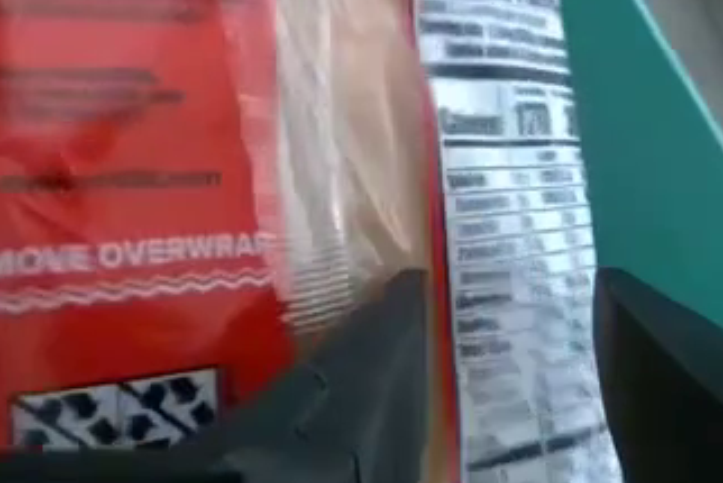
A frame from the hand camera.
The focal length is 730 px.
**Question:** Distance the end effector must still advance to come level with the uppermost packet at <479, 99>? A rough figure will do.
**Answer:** 1 in ahead.

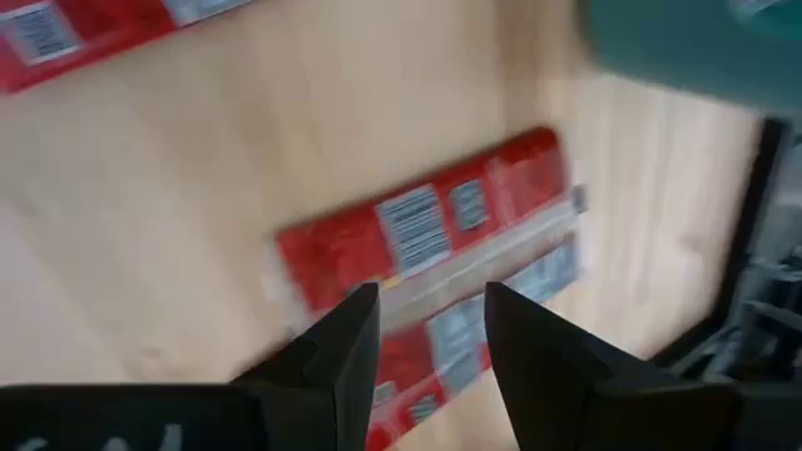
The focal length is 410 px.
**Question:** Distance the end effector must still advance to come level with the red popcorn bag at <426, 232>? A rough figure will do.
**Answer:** 4 in ahead.

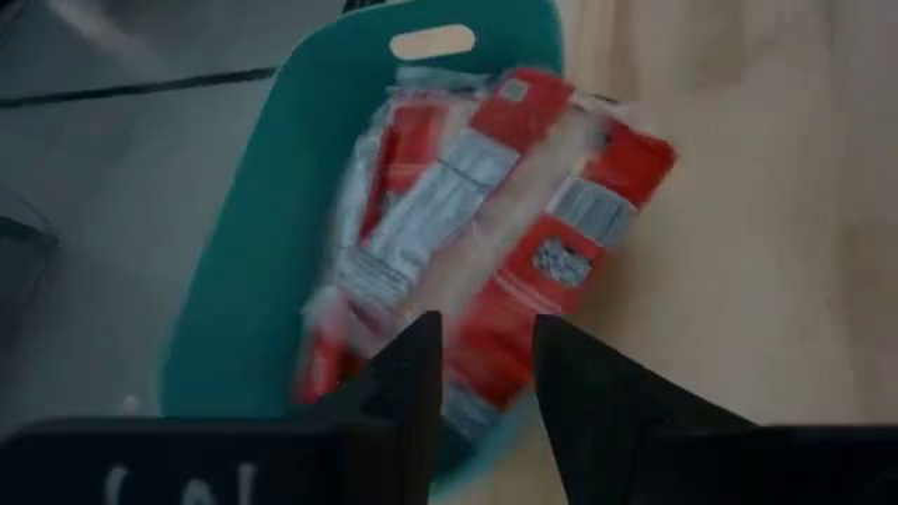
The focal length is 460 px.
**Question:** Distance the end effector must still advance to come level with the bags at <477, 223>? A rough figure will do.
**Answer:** 5 in ahead.

